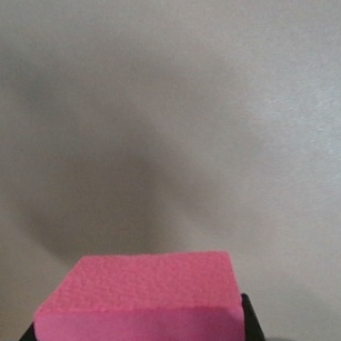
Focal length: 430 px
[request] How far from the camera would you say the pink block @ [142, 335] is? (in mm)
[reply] 123
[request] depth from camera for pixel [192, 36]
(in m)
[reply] 0.237
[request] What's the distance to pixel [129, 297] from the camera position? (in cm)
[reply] 13.3
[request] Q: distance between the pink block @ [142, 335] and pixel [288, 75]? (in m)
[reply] 0.167
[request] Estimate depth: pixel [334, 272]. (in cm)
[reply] 25.5
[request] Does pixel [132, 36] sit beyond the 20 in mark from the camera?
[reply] no
